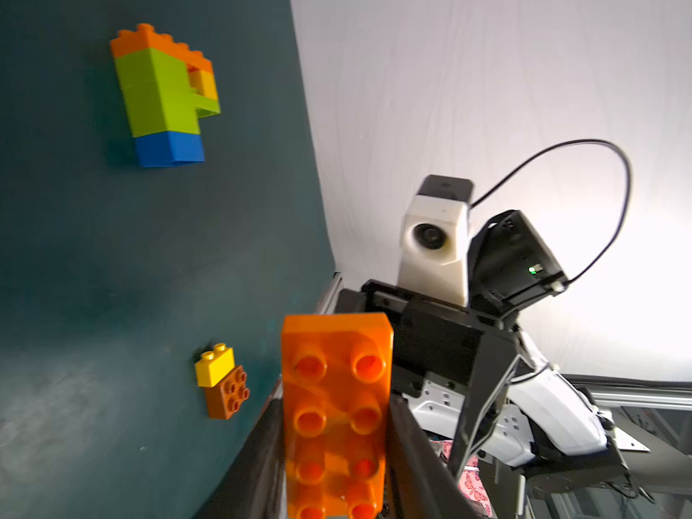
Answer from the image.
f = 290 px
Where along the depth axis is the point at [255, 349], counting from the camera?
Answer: 0.334 m
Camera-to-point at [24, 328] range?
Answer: 0.135 m
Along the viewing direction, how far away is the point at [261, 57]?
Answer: 0.365 m
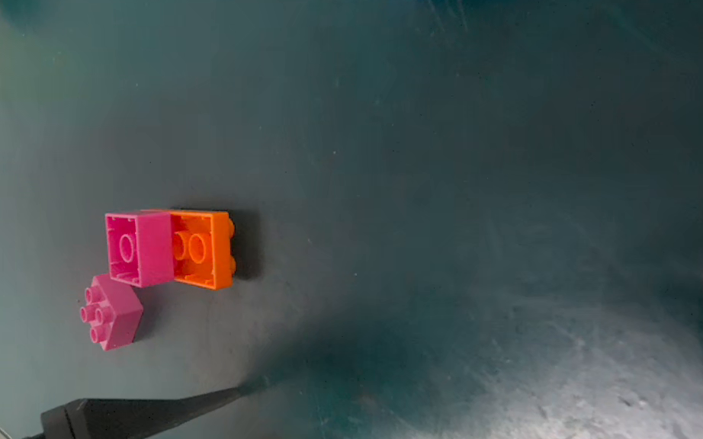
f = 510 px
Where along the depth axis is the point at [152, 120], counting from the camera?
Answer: 0.265 m
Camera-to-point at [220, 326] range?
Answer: 0.243 m
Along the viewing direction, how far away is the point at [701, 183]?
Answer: 0.137 m
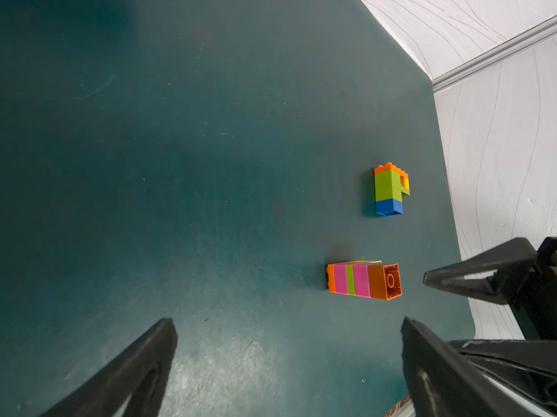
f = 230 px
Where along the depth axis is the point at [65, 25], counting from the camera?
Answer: 0.170 m
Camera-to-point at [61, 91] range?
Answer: 0.163 m
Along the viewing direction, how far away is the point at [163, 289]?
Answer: 0.184 m
